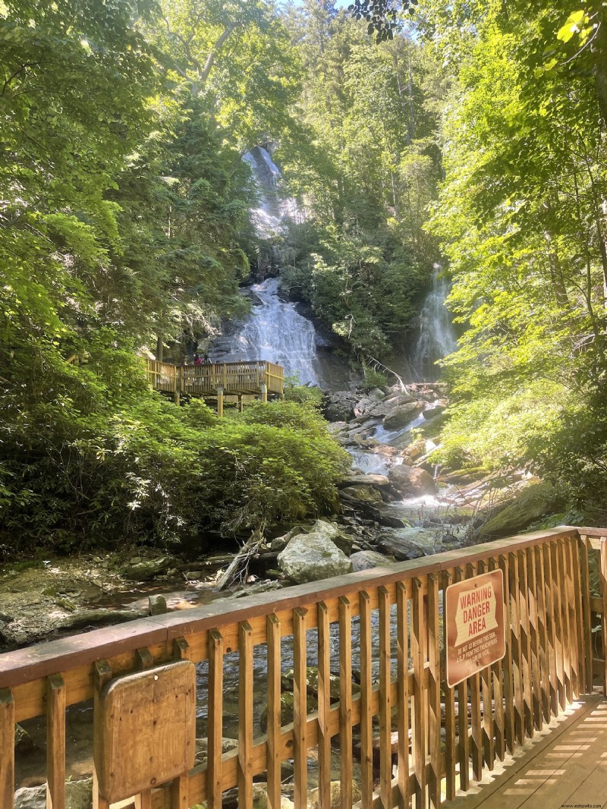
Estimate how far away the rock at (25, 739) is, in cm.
377.6
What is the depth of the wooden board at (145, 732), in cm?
127.0
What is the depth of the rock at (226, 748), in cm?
332.2
